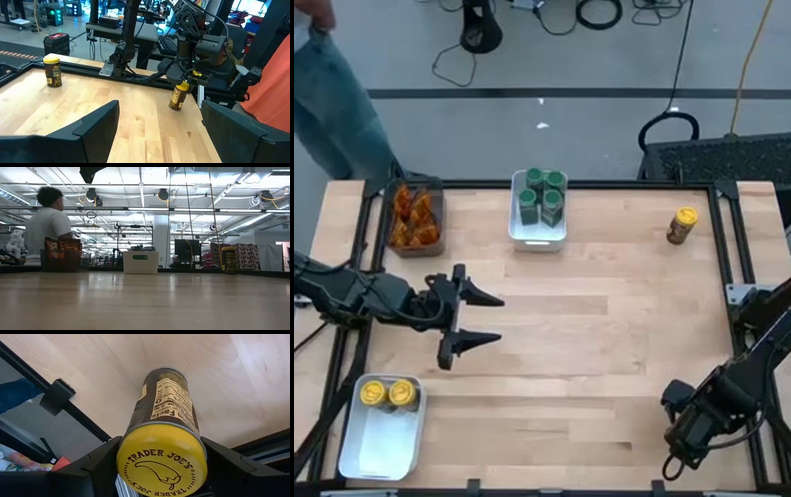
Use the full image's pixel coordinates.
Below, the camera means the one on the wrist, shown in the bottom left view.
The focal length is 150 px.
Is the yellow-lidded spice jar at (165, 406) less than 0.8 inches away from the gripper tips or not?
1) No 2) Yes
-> 1
